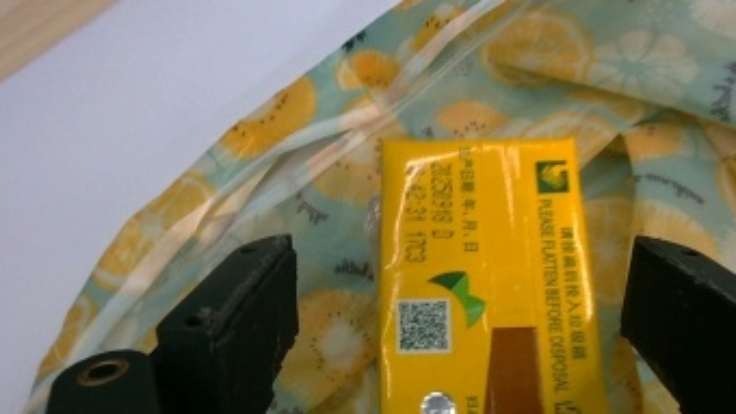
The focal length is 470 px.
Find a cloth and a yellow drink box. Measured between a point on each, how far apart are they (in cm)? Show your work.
Cloth: at (644, 63), depth ≈ 17.4 cm
Yellow drink box: at (494, 404), depth ≈ 8.4 cm
Offset in the image plane ≈ 11.7 cm
Depth offset = 17.4 - 8.4 = 9.0 cm
Straight-line distance = sqrt(offset in the image plane^2 + depth offset^2) = sqrt(11.7^2 + 9.0^2) = 14.8 cm
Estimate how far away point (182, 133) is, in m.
0.220
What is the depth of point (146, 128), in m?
0.222
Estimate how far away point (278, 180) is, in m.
0.179
